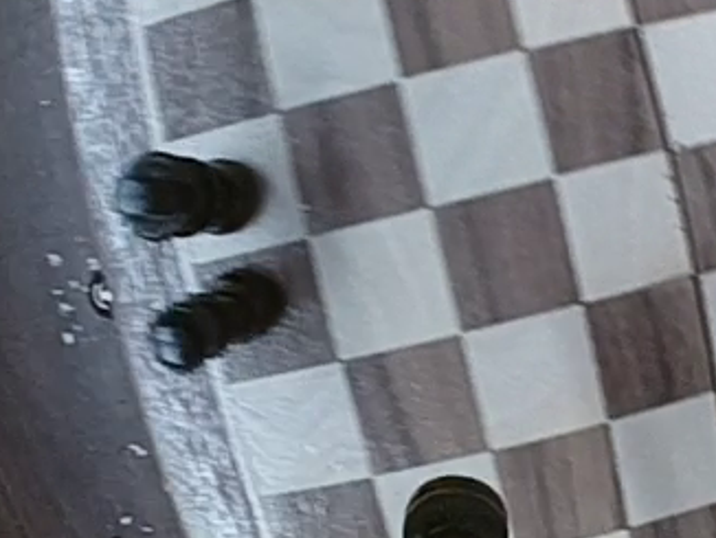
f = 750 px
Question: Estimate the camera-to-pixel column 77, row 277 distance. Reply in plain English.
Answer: About 21.2 cm from the camera.

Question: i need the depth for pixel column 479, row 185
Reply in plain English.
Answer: About 17.0 cm.

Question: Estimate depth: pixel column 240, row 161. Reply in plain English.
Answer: It's 17.7 cm away.

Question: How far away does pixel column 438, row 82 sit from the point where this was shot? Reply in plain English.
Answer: That's 16.8 cm.

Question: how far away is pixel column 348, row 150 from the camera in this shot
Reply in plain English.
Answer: About 17.3 cm from the camera.

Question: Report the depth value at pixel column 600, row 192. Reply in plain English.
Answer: 16.6 cm from the camera.

